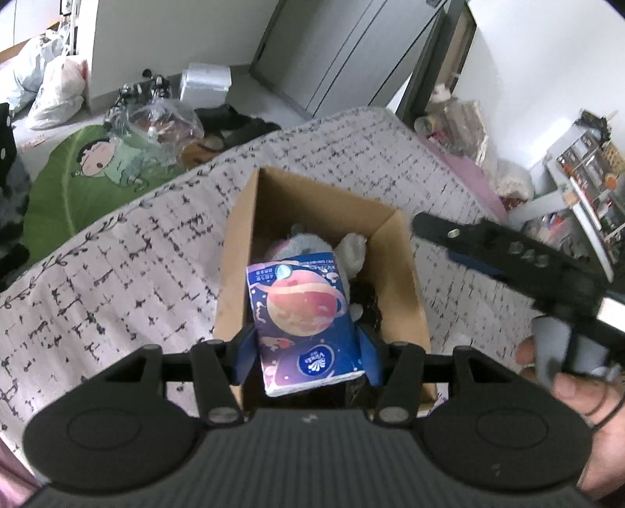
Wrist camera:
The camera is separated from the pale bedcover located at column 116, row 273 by twenty-two centimetres.
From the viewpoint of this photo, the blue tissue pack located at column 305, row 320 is fourteen centimetres away.
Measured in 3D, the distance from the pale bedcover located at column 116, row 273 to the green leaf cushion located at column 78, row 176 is seventy-eight centimetres.
